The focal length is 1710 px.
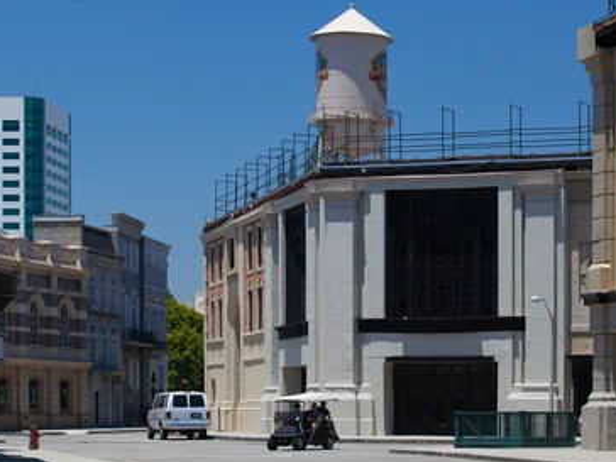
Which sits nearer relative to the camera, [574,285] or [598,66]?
[598,66]

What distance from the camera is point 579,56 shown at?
48019mm

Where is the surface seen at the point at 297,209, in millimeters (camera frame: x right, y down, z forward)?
(-471, -944, 73560)

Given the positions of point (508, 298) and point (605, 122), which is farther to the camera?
point (508, 298)

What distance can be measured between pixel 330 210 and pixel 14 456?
93.5 feet

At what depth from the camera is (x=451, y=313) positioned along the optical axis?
68.8 meters

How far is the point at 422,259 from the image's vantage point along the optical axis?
6894 cm

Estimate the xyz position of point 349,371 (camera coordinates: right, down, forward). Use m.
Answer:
(1.67, 5.66, 69.14)

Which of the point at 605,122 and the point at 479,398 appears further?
the point at 479,398

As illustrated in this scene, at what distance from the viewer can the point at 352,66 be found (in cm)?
7442

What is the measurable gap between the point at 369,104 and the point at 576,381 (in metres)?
15.8

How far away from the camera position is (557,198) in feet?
219

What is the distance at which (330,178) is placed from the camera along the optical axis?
70.1 m

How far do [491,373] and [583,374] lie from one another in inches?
146

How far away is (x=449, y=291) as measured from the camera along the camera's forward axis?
6882 centimetres

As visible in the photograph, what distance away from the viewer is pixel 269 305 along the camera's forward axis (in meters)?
76.7

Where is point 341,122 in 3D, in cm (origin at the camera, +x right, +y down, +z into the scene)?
(143, -470, 7443)

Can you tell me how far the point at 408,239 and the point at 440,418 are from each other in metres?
7.31

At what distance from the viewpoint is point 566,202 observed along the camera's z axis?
66872mm

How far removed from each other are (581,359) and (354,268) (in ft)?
32.0

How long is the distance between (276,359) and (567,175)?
1694 centimetres
